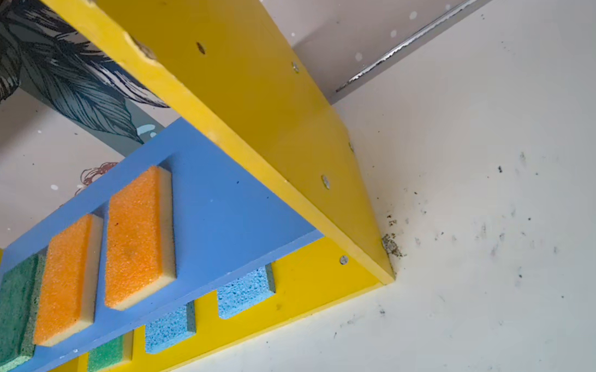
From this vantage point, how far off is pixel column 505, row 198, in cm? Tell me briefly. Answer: The depth of pixel column 505, row 198 is 34.0 cm.
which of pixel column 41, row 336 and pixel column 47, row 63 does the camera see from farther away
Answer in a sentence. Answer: Of the pair pixel column 41, row 336 and pixel column 47, row 63, the one farther out is pixel column 47, row 63.
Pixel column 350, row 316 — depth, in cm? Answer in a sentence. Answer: Judging by eye, pixel column 350, row 316 is 36.6 cm from the camera.
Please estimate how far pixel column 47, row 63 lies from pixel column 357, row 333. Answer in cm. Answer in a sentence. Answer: The Euclidean distance from pixel column 47, row 63 to pixel column 357, row 333 measures 46.2 cm.
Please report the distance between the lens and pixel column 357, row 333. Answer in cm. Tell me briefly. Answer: Pixel column 357, row 333 sits 35.5 cm from the camera.
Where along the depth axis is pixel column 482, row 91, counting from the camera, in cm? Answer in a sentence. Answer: The distance between the lens and pixel column 482, row 91 is 39.9 cm.
